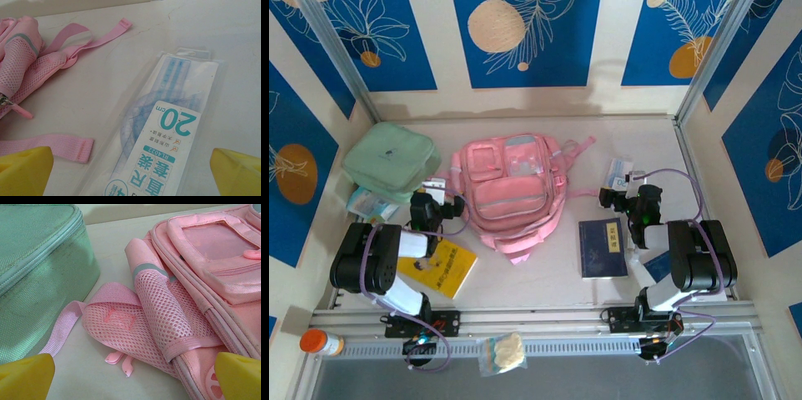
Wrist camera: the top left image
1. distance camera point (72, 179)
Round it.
roughly 15 cm
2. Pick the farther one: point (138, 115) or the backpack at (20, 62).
the backpack at (20, 62)
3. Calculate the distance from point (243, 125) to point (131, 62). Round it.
roughly 16 cm
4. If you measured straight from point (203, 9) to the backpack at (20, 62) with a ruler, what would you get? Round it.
roughly 33 cm
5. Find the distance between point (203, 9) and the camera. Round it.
roughly 30 cm
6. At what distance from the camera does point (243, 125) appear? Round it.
roughly 15 cm
